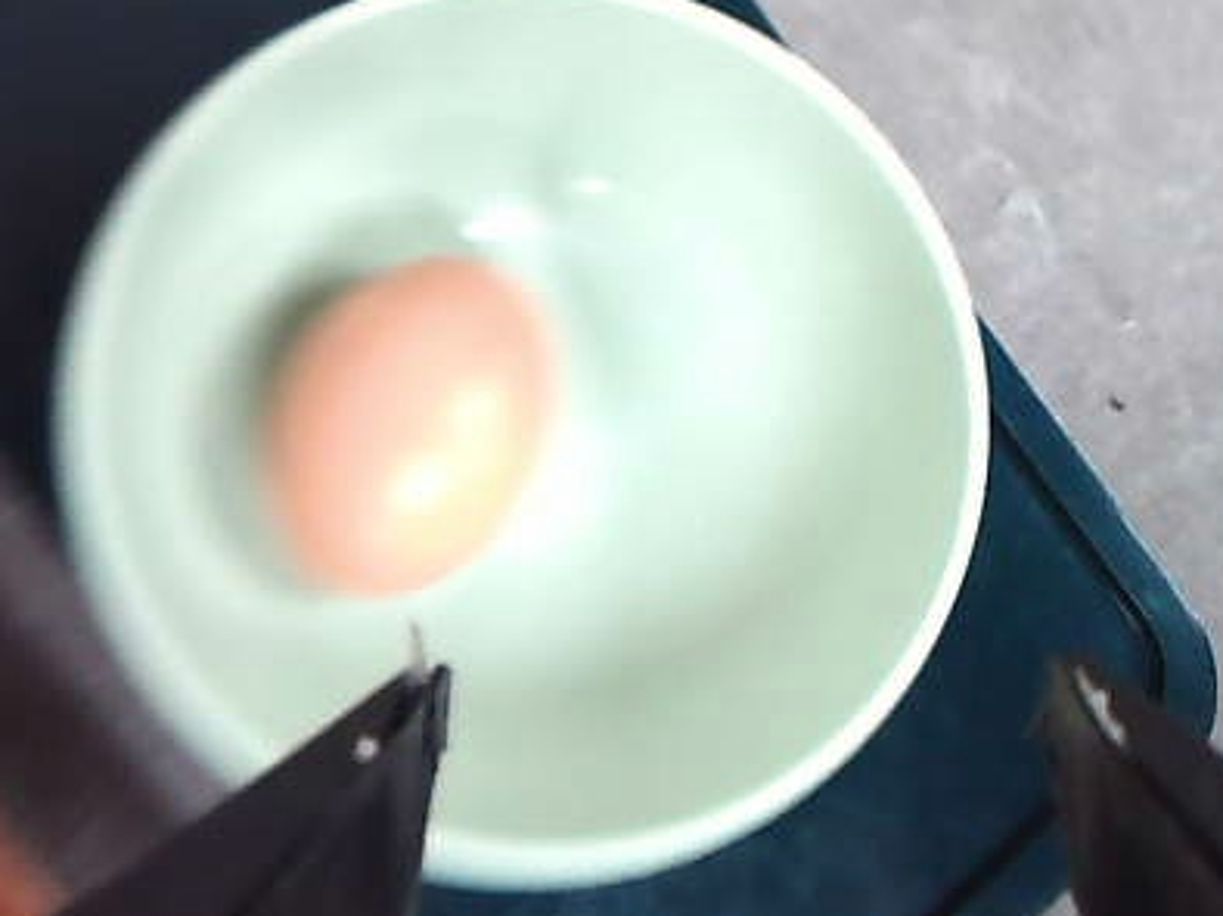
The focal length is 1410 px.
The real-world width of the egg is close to 5.0 centimeters.
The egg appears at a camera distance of 24.4 centimeters.
